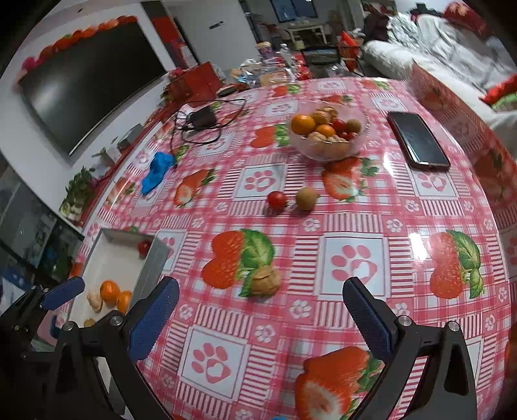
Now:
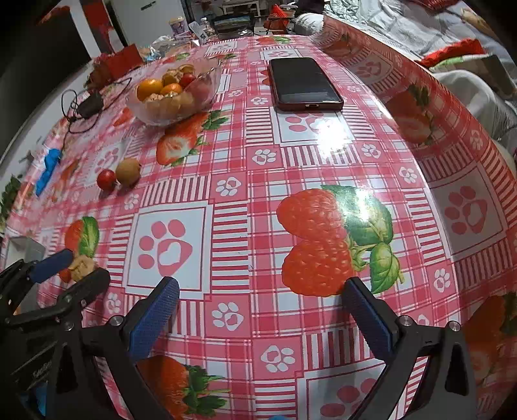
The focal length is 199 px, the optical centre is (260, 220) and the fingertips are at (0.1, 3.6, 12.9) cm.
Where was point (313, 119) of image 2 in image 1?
[434, 177]
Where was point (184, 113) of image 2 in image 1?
[343, 156]
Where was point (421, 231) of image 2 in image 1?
[493, 262]
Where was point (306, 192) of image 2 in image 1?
[439, 234]
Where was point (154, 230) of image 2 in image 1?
[345, 251]
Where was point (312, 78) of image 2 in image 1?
[426, 138]
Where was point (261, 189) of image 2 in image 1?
[415, 230]
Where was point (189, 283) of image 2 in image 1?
[377, 291]
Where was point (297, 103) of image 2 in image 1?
[424, 164]
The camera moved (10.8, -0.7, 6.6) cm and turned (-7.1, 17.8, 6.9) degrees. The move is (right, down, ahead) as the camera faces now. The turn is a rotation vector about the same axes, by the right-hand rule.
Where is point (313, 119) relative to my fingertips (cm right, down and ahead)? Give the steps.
Same point in image 1: (434, 177)
Lens distortion: too large to triangulate
Estimated depth ≈ 17.8 cm
Right of the camera ≈ 5.4 cm
Down from the camera ≈ -10.3 cm
Offset = (right, down, depth) - fingertips = (5.4, -10.3, 17.8) - (0.1, 3.6, 12.9) = (5.3, -13.9, 4.9) cm
Between the fingers? no
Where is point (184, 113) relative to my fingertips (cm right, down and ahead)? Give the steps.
Same point in image 1: (343, 156)
Lens distortion: too large to triangulate
Estimated depth ≈ 18.9 cm
Right of the camera ≈ -8.5 cm
Down from the camera ≈ -12.0 cm
Offset = (right, down, depth) - fingertips = (-8.5, -12.0, 18.9) - (0.1, 3.6, 12.9) = (-8.6, -15.6, 6.0) cm
Between the fingers? no
